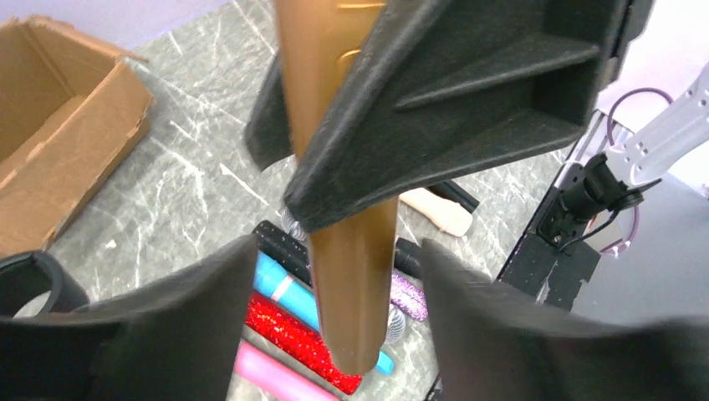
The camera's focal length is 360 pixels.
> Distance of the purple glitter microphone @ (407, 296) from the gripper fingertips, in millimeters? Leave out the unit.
353
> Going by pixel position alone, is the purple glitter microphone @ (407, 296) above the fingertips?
no
